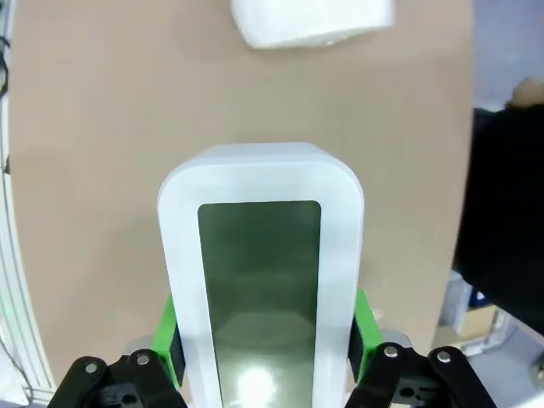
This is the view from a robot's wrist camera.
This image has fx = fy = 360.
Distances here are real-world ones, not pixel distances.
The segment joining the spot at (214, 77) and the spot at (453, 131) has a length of 30.4 centimeters.
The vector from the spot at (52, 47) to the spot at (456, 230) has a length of 57.1 centimeters.
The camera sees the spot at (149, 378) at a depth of 9.0 centimeters.
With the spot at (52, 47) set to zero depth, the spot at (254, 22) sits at -4.6 centimeters.
